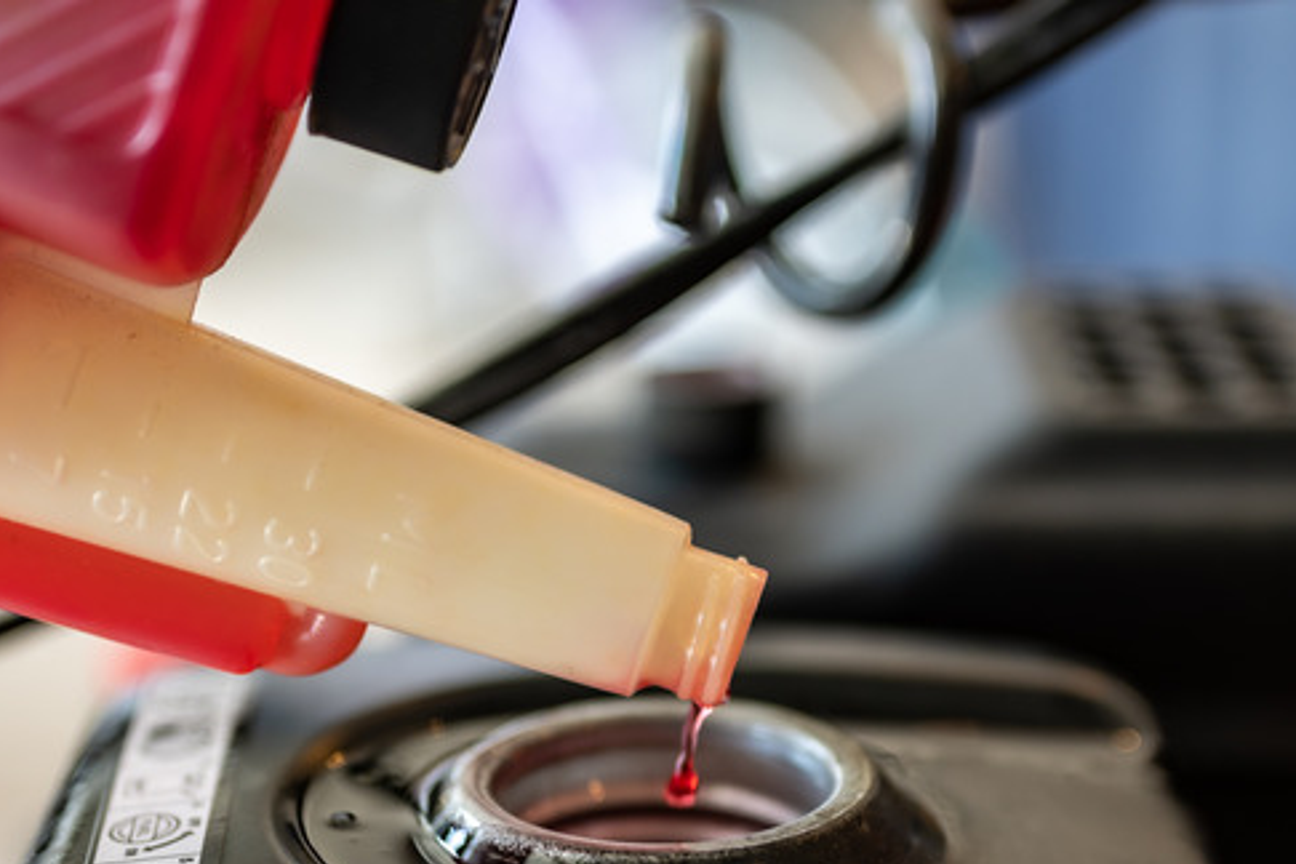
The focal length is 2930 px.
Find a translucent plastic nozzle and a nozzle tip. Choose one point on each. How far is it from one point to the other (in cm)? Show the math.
Translucent plastic nozzle: pixel (308, 484), depth ≈ 36.2 cm
Nozzle tip: pixel (702, 625), depth ≈ 37.6 cm
Gap in the image plane ≈ 5.3 cm
Depth gap = 37.6 − 36.2 = 1.4 cm
Straight-line distance = √(gap in the image plane² + depth gap²) = √(5.3² + 1.4²) = 5.5 cm
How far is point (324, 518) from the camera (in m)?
0.363
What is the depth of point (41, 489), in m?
0.359
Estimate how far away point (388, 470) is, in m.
0.364
